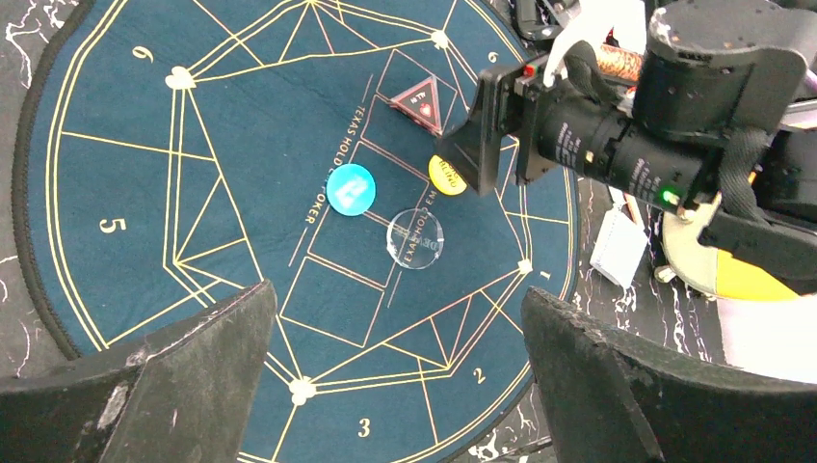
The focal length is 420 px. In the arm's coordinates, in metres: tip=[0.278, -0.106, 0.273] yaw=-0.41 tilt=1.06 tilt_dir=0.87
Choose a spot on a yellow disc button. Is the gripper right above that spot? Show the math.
Yellow disc button: at (449, 188)
Where the gripper would land: (265, 283)
Error right in the image ≈ 0.188 m
Error up in the image ≈ 0.104 m
Image right, in the arm's axes = (cos(yaw), sin(yaw)) = (cos(-0.41), sin(-0.41)) = (0.917, -0.399)
Image up, in the arm's axes = (-sin(yaw), cos(yaw)) = (0.399, 0.917)
Move = error right × image right + error up × image up = 0.188 × (0.917, -0.399) + 0.104 × (0.399, 0.917) = (0.214, 0.020) m
Goal = tip + move = (0.278, -0.106) + (0.214, 0.020) = (0.492, -0.086) m
Distance to move = √(0.214² + 0.020²) = 0.215 m
Lined up (within 0.02 m)? 0.215 ≥ 0.02, so no
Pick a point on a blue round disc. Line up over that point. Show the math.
Blue round disc: at (350, 183)
Where the gripper would land: (265, 283)
Error right in the image ≈ 0.075 m
Error up in the image ≈ 0.097 m
Image right, in the arm's axes = (cos(yaw), sin(yaw)) = (cos(-0.41), sin(-0.41)) = (0.917, -0.399)
Image up, in the arm's axes = (-sin(yaw), cos(yaw)) = (0.399, 0.917)
Move = error right × image right + error up × image up = 0.075 × (0.917, -0.399) + 0.097 × (0.399, 0.917) = (0.107, 0.059) m
Goal = tip + move = (0.278, -0.106) + (0.107, 0.059) = (0.385, -0.047) m
Distance to move = √(0.107² + 0.059²) = 0.122 m
Lined up before the move (within 0.02 m)? 0.122 ≥ 0.02, so no
